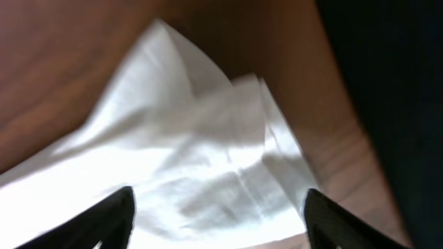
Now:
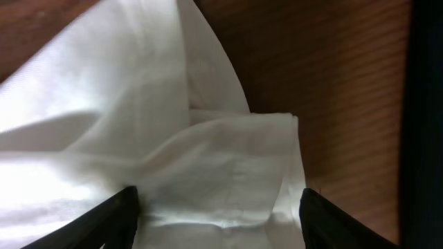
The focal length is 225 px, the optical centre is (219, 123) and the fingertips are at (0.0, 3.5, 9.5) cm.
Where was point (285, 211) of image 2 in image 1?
[275, 147]
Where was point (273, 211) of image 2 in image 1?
[265, 149]
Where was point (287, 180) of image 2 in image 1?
[268, 121]
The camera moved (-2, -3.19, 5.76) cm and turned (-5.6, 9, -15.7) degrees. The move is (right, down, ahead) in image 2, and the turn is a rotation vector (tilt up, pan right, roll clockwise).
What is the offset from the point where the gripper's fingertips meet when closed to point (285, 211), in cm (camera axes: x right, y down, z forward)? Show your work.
Same point in image 1: (275, 147)
Lens distortion: small
With the camera's turn undone = (275, 147) rotated by (5.6, -9, 15.7) degrees = (233, 134)
Disparity in y = 134 − 211 = -77 px
Pixels from centre = 134 − 123 = 11 px
Depth = (focal length × move down − pixels from centre × move ahead) / disparity = (225 × (-3.19) − 11 × 5.76) / (-77) = (-717.75 − 63.36) / (-77) = -781.11 / (-77) = 10.1 cm
Right of the camera = (x − centre x) × depth / focal length = (285 − 219) × 10.1 / 225 = 3.0 cm
Down from the camera = (y − centre y) × depth / focal length = (211 − 123) × 10.1 / 225 = 4.0 cm
From the fingertips = (right, down, depth) − fingertips = (3.0, 4.0, 10.1) − (0.0, 3.5, 9.5) = (3.0, 0.5, 0.6) cm
Is that point where the fingertips would close? maybe
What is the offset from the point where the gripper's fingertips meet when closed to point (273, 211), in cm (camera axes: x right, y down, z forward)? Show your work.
Same point in image 1: (265, 149)
Lens distortion: small
With the camera's turn undone = (265, 149) rotated by (5.6, -9, 15.7) degrees = (224, 133)
Disparity in y = 133 − 211 = -78 px
Pixels from centre = 133 − 123 = 10 px
Depth = (focal length × move down − pixels from centre × move ahead) / disparity = (225 × (-3.19) − 10 × 5.76) / (-78) = (-717.75 − 57.6) / (-78) = -775.35 / (-78) = 9.9 cm
Right of the camera = (x − centre x) × depth / focal length = (273 − 219) × 9.9 / 225 = 2.4 cm
Down from the camera = (y − centre y) × depth / focal length = (211 − 123) × 9.9 / 225 = 3.9 cm
From the fingertips = (right, down, depth) − fingertips = (2.4, 3.9, 9.9) − (0.0, 3.5, 9.5) = (2.4, 0.4, 0.4) cm
Is that point where the fingertips would close? maybe
